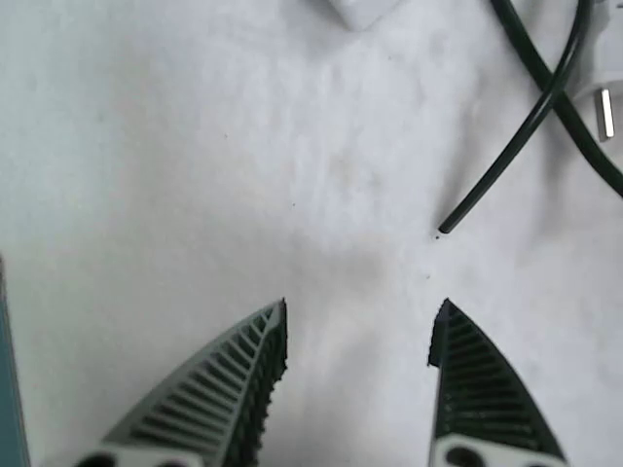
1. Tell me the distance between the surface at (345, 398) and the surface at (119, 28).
About 166 millimetres
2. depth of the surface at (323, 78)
About 155 millimetres
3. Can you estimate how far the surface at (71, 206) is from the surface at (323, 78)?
About 115 millimetres
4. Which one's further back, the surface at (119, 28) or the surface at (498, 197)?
The surface at (119, 28)
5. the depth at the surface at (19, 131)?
About 188 millimetres
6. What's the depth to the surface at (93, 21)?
About 178 millimetres
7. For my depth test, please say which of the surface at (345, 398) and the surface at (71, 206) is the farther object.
The surface at (71, 206)
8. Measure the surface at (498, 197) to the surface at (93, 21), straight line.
About 170 millimetres
